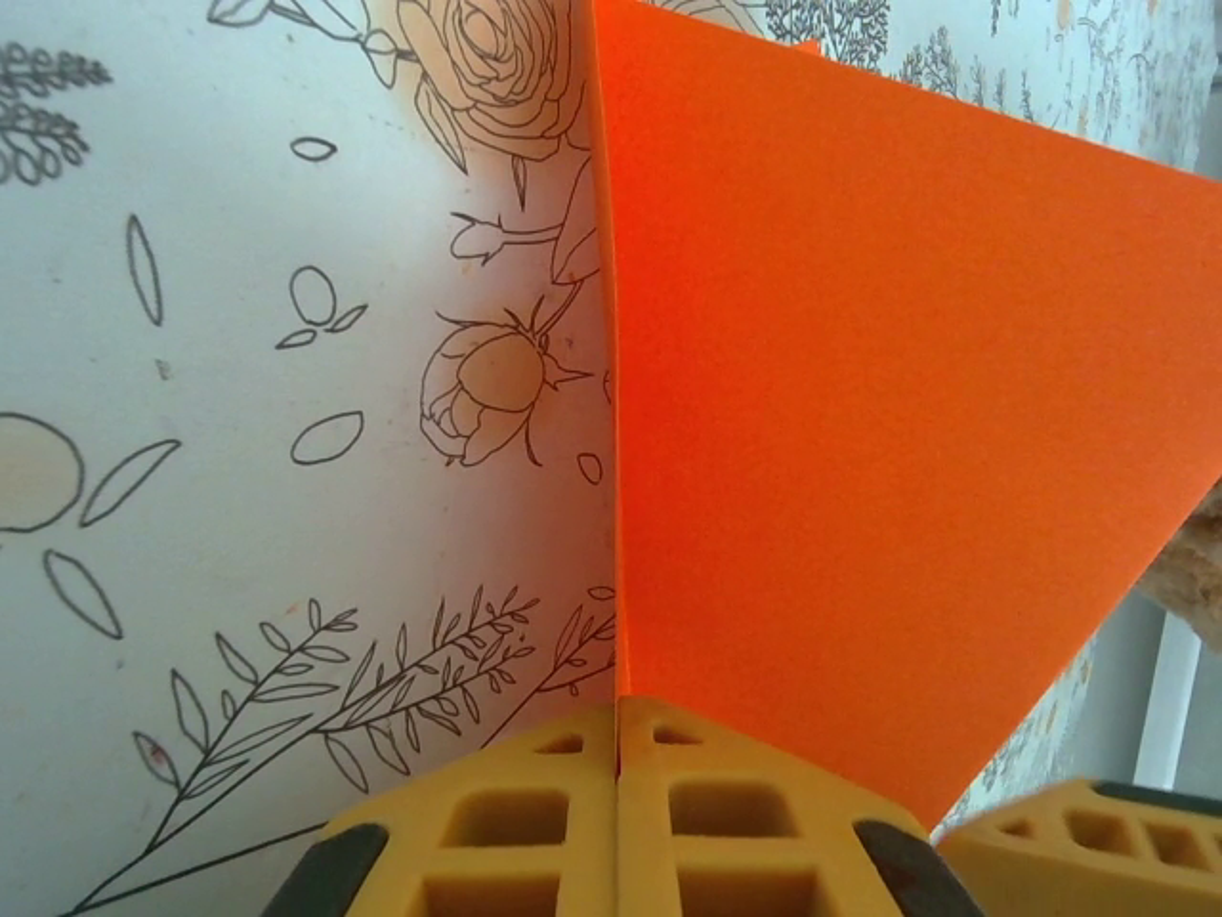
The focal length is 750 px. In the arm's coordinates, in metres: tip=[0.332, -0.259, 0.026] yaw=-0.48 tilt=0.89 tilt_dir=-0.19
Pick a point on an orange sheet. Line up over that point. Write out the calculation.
Orange sheet: pixel (919, 362)
Going straight down, the gripper lands at: (528, 696)
Error right in the picture ≈ 0.034 m
Error up in the picture ≈ 0.045 m
Picture right, in the arm's axes = (cos(yaw), sin(yaw)) = (cos(-0.48), sin(-0.48)) = (0.887, -0.462)
Picture up, in the arm's axes = (-sin(yaw), cos(yaw)) = (0.462, 0.887)
Move = error right × picture right + error up × picture up = 0.034 × (0.887, -0.462) + 0.045 × (0.462, 0.887) = (0.051, 0.024) m
New position = tip + move = (0.332, -0.259) + (0.051, 0.024) = (0.383, -0.235) m
Distance to move = √(0.051² + 0.024²) = 0.056 m
Lined up before the move (within 0.02 m)? 0.056 ≥ 0.02, so no
